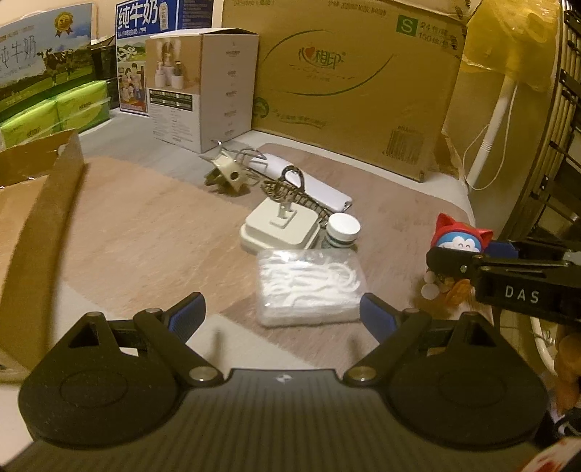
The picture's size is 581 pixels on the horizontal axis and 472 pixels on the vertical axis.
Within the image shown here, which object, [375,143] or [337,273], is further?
[375,143]

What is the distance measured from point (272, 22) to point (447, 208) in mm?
398

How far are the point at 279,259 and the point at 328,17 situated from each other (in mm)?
354

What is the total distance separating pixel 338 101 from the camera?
0.382 metres

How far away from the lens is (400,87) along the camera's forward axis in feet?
1.075

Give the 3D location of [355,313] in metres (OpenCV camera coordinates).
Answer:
(0.056, 0.065, 0.198)

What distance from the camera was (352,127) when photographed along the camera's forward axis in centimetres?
39.9

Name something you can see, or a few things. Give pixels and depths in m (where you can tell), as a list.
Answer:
- open cardboard tray (44, 203)
- small white-capped jar (342, 229): 0.242 m
- large cardboard box (349, 80): 0.355 m
- white plug adapter (280, 229): 0.236 m
- metal chain (291, 191)
- white carton (203, 87): 0.323 m

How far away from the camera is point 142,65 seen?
0.425m

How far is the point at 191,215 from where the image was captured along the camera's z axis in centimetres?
27.6

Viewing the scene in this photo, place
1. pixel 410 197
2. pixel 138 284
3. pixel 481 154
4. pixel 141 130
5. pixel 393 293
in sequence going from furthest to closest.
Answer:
pixel 481 154 > pixel 141 130 > pixel 410 197 > pixel 393 293 > pixel 138 284

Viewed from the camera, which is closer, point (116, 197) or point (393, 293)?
point (393, 293)

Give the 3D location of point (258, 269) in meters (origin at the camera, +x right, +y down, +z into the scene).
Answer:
(-0.019, 0.031, 0.205)

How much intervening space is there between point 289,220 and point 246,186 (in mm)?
111

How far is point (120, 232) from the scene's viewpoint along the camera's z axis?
243mm

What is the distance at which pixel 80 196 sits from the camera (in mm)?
277

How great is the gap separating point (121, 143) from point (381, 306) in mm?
468

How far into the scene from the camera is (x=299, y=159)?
39.8 cm
